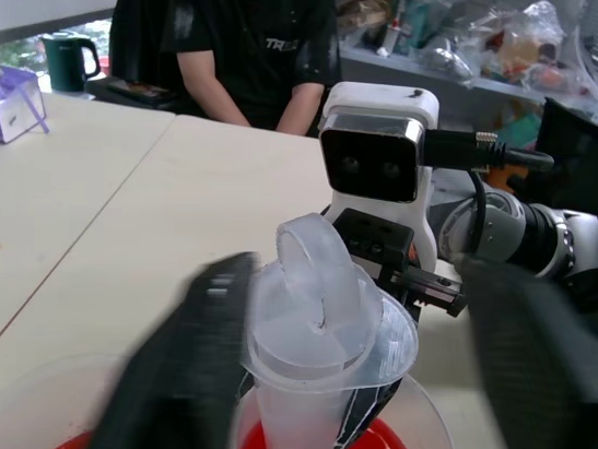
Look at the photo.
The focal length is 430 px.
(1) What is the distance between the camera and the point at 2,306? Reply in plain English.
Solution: The point at 2,306 sits about 32.1 cm away.
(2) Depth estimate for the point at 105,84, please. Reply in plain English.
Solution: Depth: 103.6 cm.
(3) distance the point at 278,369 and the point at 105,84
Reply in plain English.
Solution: Somewhere around 108.8 cm.
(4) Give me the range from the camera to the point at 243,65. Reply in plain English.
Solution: About 104.0 cm from the camera.
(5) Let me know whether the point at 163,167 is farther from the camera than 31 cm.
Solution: Yep
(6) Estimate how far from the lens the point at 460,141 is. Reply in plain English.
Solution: It's about 17.2 cm away.
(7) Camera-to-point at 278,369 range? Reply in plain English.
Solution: It's roughly 11.7 cm from the lens.
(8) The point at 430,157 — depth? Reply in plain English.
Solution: Looks like 18.0 cm.
